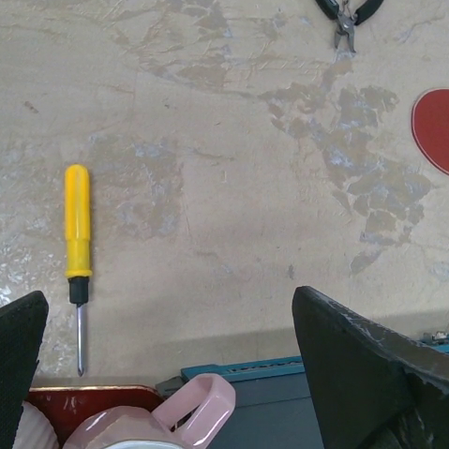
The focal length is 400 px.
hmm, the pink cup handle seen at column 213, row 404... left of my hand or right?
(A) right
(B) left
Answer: (A)
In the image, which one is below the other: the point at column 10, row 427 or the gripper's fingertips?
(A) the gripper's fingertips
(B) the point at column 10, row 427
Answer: (B)
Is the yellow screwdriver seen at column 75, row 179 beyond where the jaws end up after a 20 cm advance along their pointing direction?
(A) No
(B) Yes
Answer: (A)
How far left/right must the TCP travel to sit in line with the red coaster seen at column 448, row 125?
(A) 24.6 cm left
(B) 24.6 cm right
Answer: (B)
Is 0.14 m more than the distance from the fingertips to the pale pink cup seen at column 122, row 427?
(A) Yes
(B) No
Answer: (A)
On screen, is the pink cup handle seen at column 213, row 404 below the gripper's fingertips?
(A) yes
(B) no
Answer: (A)
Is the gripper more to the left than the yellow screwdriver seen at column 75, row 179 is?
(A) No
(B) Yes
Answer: (A)
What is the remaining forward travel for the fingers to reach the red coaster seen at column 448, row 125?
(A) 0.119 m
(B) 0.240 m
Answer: (B)
